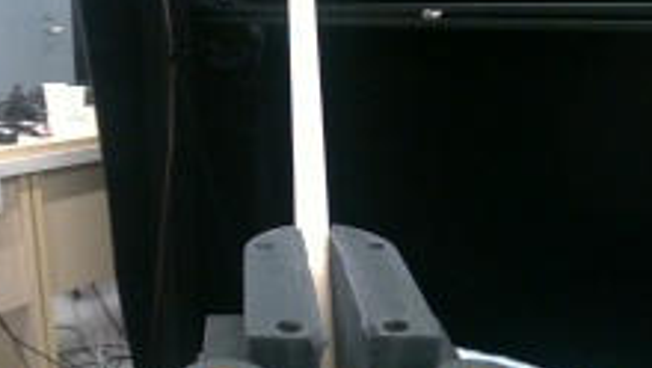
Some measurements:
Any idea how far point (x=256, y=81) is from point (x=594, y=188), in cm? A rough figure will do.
76 centimeters.

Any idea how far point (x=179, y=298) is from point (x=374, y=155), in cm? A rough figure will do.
59 centimeters.

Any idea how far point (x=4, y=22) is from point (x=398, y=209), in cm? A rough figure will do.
402 centimeters.

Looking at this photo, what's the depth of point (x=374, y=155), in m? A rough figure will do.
1.34 meters.

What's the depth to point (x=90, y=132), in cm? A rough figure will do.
173 centimeters.

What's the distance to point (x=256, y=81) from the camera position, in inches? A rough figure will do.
59 inches.

